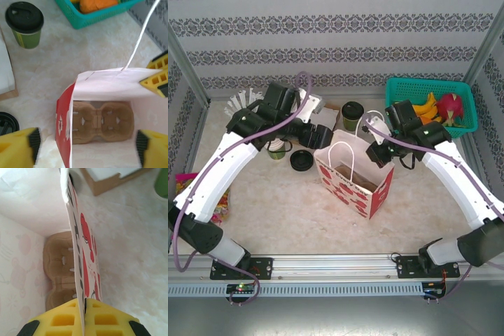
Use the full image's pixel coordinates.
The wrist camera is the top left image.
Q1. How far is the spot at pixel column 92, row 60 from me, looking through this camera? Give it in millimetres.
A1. It's 487 millimetres away.

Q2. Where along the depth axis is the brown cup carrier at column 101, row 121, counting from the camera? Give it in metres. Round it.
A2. It's about 0.38 metres away.

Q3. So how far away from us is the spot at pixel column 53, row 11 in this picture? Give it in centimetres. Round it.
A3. Somewhere near 51 centimetres.

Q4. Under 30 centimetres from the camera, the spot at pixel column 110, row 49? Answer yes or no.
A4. no

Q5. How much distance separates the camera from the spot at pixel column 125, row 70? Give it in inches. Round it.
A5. That's 7 inches.

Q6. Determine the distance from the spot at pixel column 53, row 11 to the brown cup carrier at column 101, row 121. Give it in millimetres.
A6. About 424 millimetres, straight-line.

